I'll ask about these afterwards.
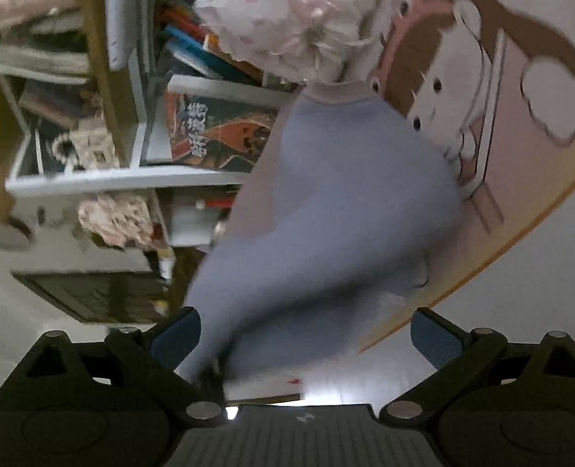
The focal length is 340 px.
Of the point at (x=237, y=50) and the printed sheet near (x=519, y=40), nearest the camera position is the printed sheet near (x=519, y=40).
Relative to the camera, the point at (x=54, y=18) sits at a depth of 11.8 in.
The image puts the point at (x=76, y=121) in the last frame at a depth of 19.6 in.
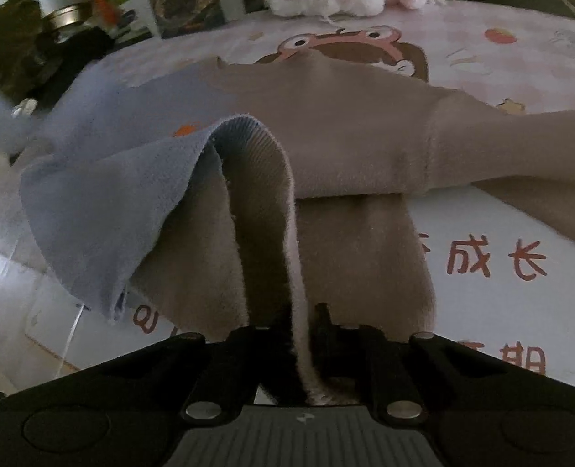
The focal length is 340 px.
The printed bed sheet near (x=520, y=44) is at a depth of 10.2 in.
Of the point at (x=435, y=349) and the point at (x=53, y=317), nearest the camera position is the point at (x=435, y=349).
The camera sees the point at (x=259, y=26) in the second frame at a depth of 16.3 in.
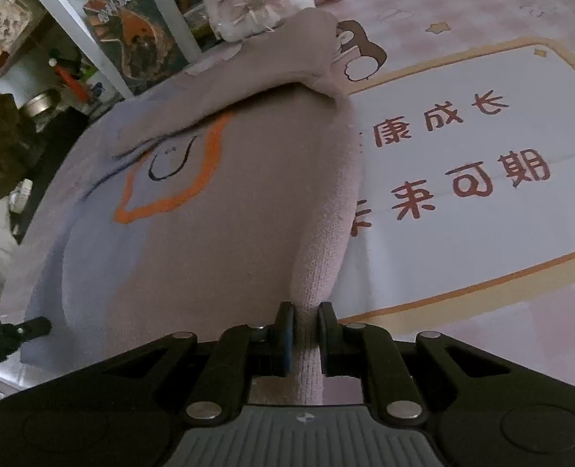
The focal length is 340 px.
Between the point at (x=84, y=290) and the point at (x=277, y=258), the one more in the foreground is the point at (x=277, y=258).
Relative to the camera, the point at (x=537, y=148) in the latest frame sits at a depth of 6.2 in.
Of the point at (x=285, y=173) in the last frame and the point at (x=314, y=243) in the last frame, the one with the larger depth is the point at (x=285, y=173) in the last frame.
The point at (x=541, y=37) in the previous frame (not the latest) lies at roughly 10.2 in from the camera.
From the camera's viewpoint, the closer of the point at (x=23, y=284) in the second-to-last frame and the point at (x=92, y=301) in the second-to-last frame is the point at (x=92, y=301) in the second-to-last frame.
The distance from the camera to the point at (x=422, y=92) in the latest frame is 8.9 in.
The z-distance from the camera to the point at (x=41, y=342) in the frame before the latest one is 9.3 in.
